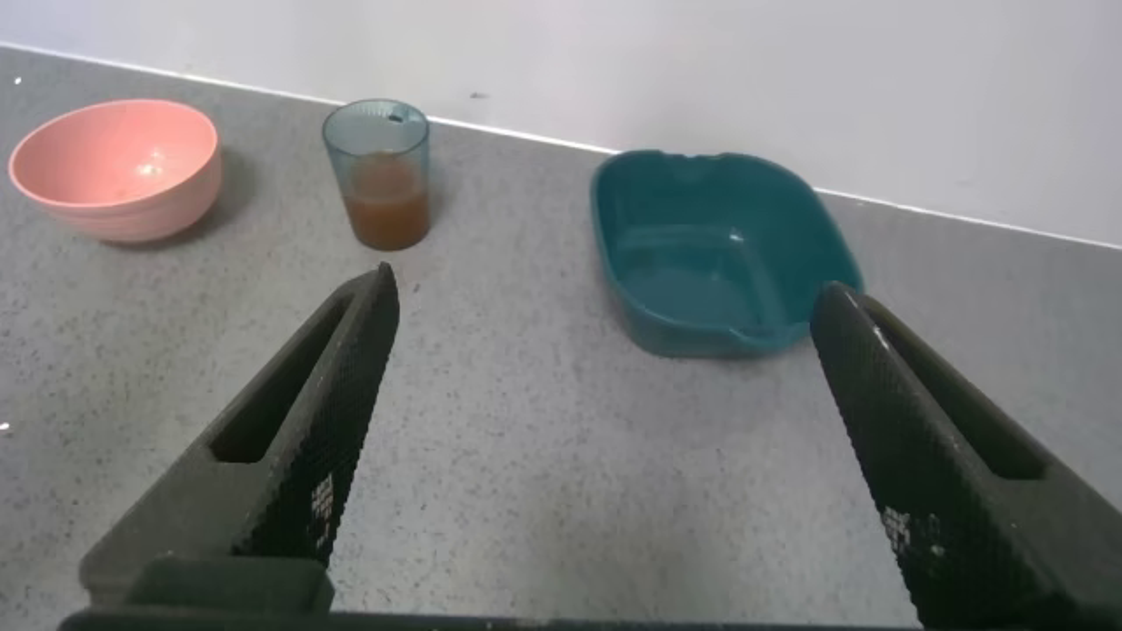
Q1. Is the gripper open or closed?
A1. The gripper is open, with its two fingers spread wide apart.

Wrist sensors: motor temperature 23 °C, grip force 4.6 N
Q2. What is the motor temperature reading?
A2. 23 °C

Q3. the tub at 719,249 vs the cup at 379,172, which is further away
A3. the tub

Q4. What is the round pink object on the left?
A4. A bowl.

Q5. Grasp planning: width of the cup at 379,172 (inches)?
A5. 2.9 inches

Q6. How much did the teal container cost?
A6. I can't tell its price from the photo.

